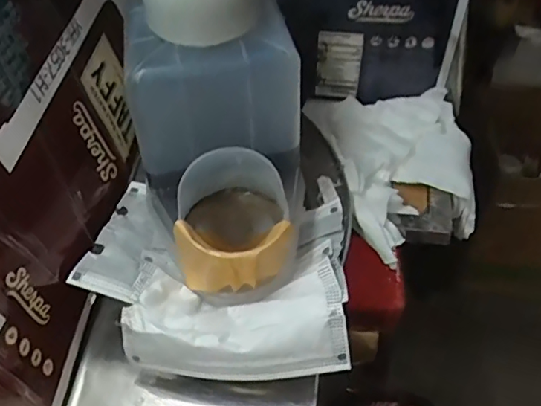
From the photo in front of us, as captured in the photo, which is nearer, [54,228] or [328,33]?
[54,228]

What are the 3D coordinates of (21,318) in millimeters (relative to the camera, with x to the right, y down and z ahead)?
(-176, 81, 381)

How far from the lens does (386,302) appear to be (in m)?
0.73

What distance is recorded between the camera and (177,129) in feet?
1.38

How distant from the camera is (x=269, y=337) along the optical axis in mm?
389

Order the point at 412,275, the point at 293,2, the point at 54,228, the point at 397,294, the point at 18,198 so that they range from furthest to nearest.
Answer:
1. the point at 412,275
2. the point at 397,294
3. the point at 293,2
4. the point at 54,228
5. the point at 18,198

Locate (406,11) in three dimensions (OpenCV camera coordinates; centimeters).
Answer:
(12.6, -17.8, 50.2)

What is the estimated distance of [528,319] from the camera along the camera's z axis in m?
1.32

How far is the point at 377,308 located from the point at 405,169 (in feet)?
0.89

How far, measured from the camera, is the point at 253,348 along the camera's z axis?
1.270ft

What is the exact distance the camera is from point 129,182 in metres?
0.54

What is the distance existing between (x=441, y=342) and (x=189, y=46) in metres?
1.23

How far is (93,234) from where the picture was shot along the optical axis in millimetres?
478

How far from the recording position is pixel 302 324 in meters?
0.39

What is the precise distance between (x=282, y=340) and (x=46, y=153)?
0.750 ft

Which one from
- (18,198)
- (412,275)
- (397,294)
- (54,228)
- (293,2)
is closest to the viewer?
(18,198)

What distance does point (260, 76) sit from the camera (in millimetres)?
407

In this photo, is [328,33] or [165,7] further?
[328,33]

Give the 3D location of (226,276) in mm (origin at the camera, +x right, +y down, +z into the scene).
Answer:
(-33, 56, 407)

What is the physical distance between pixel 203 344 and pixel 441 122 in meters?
0.35

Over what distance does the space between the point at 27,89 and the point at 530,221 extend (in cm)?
95.1

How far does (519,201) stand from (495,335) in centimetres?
52.0

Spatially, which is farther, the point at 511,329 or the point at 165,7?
the point at 511,329
